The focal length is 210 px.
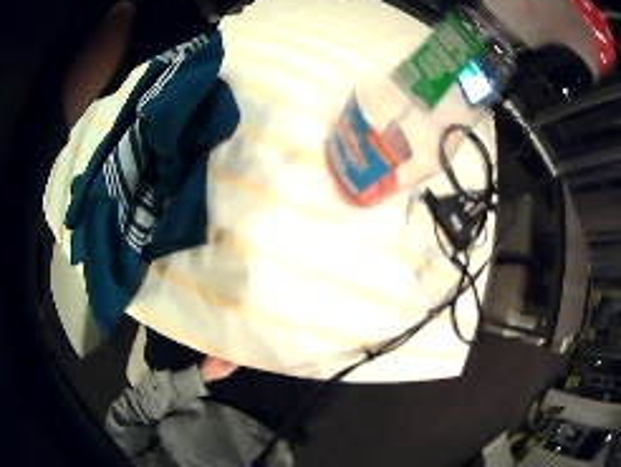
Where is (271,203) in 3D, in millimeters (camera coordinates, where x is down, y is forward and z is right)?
(-35, 240, -46)

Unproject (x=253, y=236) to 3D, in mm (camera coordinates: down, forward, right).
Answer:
(3, 237, -66)

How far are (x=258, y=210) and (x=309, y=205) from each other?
60 mm

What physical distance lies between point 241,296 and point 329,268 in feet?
0.36

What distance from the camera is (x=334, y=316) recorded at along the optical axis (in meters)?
0.24

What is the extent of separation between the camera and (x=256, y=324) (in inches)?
9.04

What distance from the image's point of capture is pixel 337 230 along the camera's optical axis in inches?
9.57

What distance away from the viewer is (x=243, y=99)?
242 millimetres

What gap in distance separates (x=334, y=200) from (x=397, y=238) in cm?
9.5

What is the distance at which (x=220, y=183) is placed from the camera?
23.8cm

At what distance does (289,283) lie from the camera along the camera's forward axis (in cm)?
23.7

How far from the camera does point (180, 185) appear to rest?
7.95 inches

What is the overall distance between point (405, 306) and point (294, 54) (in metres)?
0.42

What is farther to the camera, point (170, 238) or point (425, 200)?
point (425, 200)

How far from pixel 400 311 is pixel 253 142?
29.2 cm

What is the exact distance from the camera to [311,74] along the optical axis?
25.3cm

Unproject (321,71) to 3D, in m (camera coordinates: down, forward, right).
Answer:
(-0.248, 0.255, 0.006)

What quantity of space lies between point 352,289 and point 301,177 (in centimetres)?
14.7

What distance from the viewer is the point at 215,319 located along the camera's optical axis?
0.741 ft
